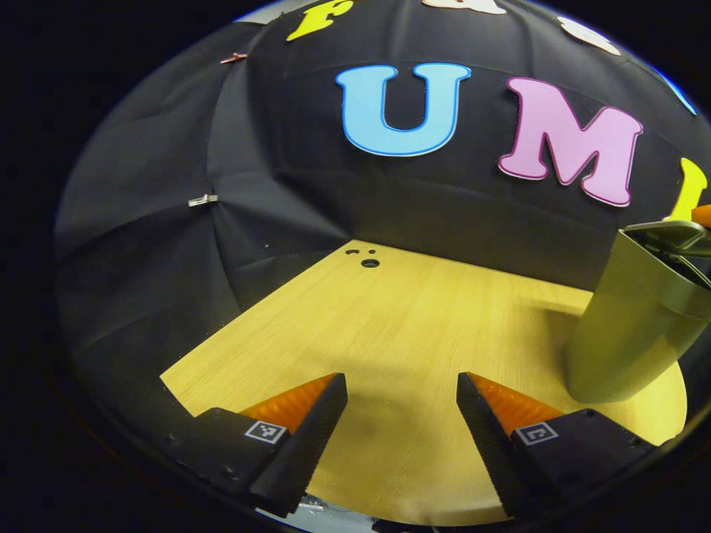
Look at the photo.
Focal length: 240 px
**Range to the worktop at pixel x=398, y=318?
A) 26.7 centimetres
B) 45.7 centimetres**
B

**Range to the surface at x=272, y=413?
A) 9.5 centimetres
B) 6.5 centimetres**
A

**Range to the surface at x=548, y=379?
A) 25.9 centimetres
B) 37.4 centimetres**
A

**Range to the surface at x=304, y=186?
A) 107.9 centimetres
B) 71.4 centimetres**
B

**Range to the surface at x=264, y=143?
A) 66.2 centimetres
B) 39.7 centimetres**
A

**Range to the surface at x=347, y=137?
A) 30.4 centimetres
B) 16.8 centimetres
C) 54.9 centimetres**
C

